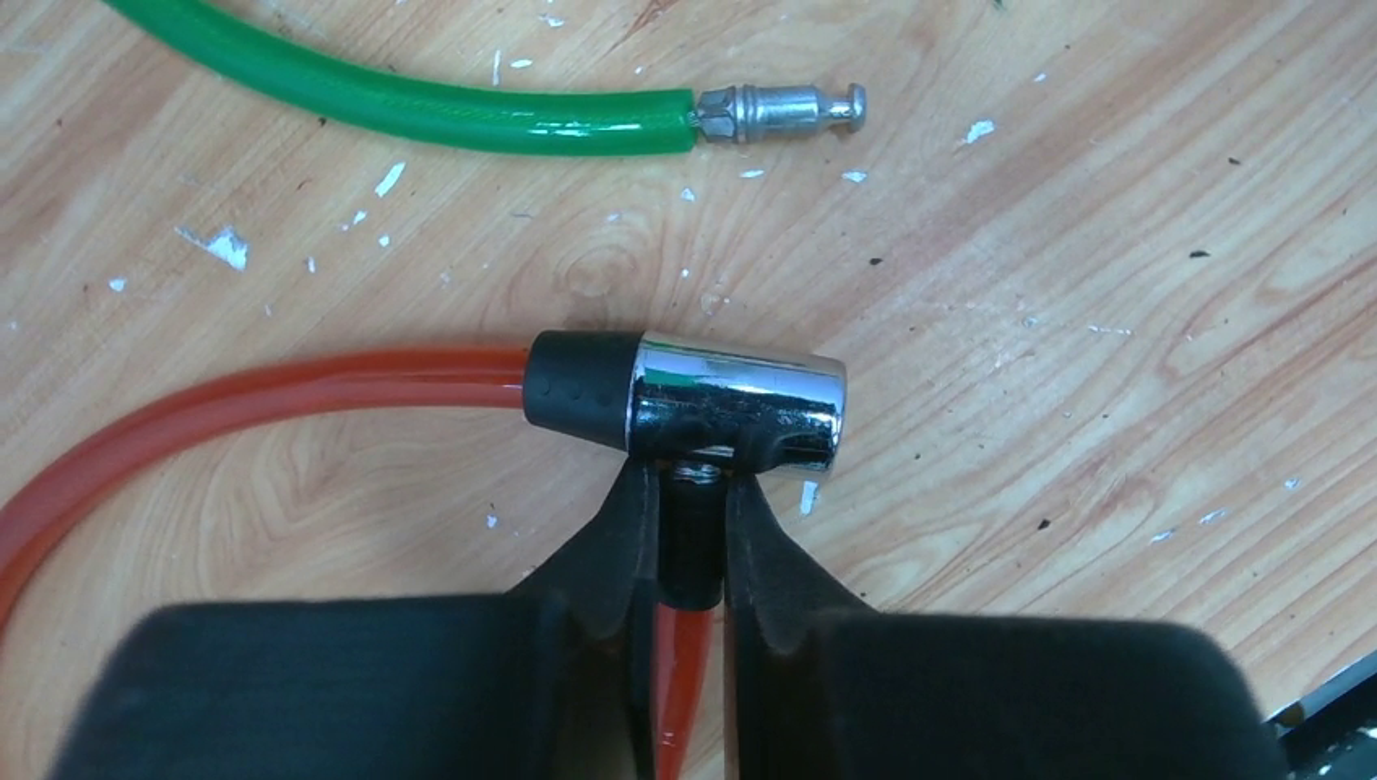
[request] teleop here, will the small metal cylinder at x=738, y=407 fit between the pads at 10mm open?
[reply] No
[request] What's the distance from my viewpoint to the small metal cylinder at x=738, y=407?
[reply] ~127mm
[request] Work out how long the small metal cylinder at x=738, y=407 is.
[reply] ~39mm
